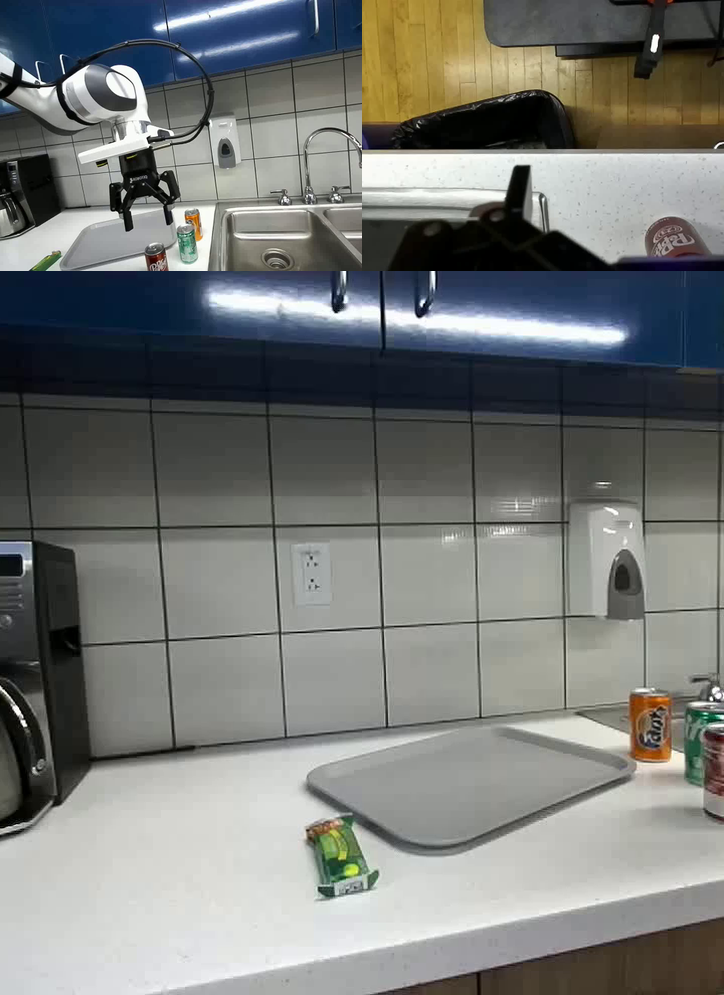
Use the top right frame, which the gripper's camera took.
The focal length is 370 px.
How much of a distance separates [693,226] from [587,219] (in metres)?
0.11

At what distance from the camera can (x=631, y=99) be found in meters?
1.22

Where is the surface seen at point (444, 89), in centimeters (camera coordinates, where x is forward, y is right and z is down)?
(134.4, -35.1, -16.3)

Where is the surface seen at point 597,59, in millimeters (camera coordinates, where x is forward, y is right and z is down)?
(1230, 183, -256)

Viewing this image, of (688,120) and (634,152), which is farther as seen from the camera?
(688,120)

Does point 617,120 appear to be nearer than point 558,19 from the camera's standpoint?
No

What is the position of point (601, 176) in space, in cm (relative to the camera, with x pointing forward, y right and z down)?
(39.8, 6.4, 4.5)

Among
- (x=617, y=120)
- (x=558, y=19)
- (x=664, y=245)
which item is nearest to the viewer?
(x=664, y=245)

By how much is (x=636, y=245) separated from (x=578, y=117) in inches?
34.81

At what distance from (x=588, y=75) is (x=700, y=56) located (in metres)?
0.36

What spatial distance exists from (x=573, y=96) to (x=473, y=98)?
1.181ft

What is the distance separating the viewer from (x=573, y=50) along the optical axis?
1142 millimetres

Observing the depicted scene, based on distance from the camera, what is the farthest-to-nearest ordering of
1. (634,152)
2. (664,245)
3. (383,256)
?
(383,256), (634,152), (664,245)

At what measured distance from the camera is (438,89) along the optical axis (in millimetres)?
1348

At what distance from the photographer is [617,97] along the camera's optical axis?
122.9cm

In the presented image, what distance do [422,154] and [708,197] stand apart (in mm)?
319

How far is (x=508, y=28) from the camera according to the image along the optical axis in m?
0.44

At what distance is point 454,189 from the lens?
428 mm

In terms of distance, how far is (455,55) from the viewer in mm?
1322

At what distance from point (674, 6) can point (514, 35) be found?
0.19 metres

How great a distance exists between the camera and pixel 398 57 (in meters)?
1.36

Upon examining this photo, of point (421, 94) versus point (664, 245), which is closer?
point (664, 245)

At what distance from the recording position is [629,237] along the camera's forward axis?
39.9 centimetres
